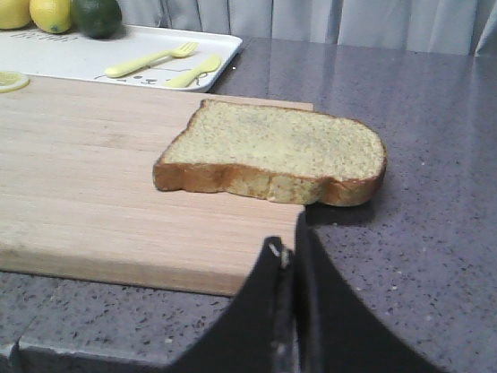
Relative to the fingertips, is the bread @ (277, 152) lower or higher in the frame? Higher.
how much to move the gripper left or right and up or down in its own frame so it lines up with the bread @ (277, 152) Left by 9 millimetres, down by 32 millimetres.
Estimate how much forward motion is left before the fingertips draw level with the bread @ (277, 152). 167 millimetres.
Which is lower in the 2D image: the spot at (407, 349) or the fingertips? The spot at (407, 349).
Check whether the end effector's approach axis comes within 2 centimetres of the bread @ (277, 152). No.
